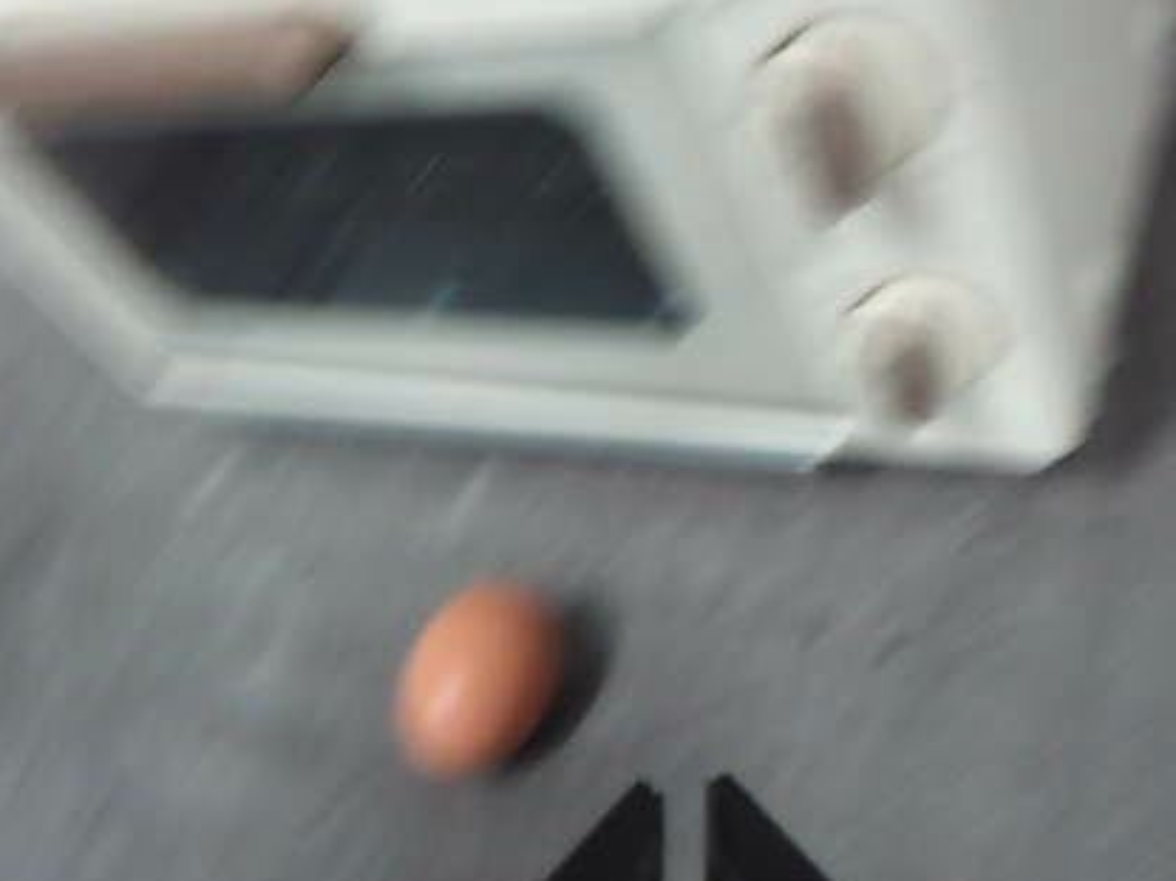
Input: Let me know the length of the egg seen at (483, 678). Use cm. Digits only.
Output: 6.2
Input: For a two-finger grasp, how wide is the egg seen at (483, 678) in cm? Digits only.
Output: 4.2
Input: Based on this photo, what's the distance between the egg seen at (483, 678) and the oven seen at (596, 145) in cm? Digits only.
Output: 14.8
